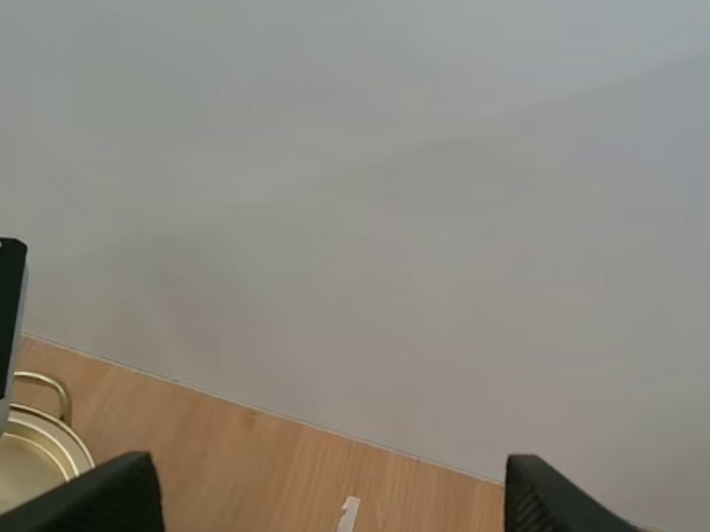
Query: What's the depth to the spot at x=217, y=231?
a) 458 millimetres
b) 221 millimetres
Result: a)
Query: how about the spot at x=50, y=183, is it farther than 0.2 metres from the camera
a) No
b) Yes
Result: b)
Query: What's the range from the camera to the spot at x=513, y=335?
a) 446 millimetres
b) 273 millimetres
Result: a)
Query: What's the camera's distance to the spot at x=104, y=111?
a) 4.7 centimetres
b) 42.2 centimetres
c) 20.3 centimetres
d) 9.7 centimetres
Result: b)
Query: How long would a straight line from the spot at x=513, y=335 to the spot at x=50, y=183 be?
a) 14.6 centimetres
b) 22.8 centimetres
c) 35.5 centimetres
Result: c)
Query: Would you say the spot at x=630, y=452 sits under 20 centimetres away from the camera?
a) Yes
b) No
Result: b)
